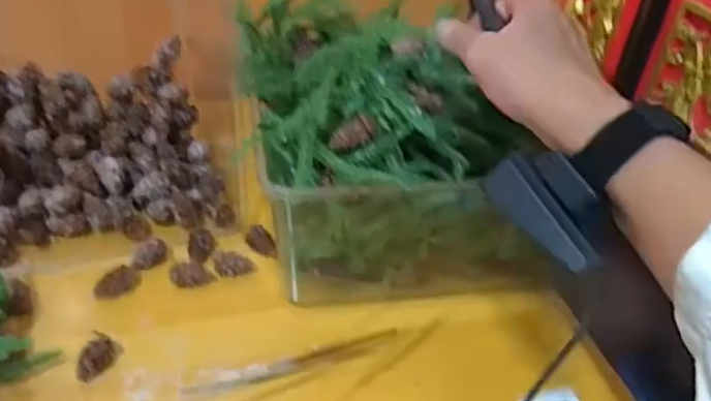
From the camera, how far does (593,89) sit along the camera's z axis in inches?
12.46

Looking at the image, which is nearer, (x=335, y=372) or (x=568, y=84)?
(x=568, y=84)

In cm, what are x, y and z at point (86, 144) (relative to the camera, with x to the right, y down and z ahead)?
(-25.8, -5.4, 59.8)

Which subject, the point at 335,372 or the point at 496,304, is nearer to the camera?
the point at 335,372

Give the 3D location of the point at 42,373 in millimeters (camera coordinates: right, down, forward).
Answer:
(-234, 130, 466)

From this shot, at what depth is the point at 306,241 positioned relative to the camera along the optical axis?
1.668ft

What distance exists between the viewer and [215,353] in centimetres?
49.2

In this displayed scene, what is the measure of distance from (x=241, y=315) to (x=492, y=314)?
0.21 metres

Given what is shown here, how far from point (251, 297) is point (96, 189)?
7.02 inches

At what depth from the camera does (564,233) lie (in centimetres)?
30.2

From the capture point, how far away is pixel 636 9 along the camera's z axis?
51.0cm

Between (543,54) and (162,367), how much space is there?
0.35m

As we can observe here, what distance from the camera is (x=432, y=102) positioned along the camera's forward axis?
1.598ft

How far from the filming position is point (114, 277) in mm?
530

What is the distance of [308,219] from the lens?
19.92 inches

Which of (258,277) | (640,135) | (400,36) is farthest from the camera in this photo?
(258,277)

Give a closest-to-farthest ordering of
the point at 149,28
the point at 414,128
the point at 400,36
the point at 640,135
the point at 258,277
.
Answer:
1. the point at 640,135
2. the point at 414,128
3. the point at 400,36
4. the point at 258,277
5. the point at 149,28

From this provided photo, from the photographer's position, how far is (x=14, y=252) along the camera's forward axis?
1.808 feet

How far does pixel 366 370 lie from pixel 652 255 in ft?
0.86

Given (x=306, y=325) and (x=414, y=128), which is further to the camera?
(x=306, y=325)

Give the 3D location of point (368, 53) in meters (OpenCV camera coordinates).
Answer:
(0.010, -0.117, 0.494)

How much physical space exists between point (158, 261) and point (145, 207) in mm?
64

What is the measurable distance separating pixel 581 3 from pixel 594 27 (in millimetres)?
31
